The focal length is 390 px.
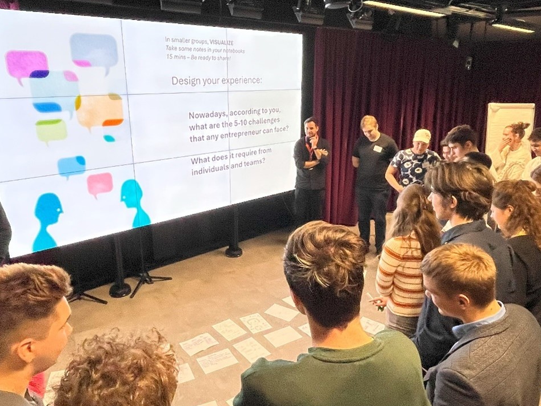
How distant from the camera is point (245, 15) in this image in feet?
11.1

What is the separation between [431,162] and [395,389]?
10.5ft

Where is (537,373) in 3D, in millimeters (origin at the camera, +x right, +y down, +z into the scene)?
(776, 495, 1183)

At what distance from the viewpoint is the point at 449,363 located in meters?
1.12

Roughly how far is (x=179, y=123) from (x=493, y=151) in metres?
5.19

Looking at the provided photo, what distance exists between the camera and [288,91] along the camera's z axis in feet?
14.2

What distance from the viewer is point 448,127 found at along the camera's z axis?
22.5 feet

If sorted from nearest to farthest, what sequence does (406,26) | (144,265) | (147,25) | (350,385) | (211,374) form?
(350,385) < (211,374) < (147,25) < (144,265) < (406,26)

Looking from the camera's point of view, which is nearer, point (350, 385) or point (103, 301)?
point (350, 385)

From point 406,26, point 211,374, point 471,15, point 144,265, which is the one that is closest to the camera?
point 211,374

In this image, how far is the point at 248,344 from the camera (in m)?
2.80

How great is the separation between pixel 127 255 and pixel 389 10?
13.2 feet

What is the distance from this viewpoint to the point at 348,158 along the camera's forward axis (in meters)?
5.30

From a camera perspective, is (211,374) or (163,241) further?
(163,241)

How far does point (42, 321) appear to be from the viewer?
38.7 inches

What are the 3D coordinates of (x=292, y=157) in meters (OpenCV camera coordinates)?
(0.25, -0.54, 4.56)

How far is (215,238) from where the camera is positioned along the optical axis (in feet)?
14.7

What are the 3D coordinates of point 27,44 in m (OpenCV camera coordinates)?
(-1.69, -1.10, 2.61)

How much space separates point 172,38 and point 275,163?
1727mm

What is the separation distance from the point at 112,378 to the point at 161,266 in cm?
337

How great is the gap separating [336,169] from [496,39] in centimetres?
418

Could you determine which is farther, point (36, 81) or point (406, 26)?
point (406, 26)

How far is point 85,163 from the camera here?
3.00 m
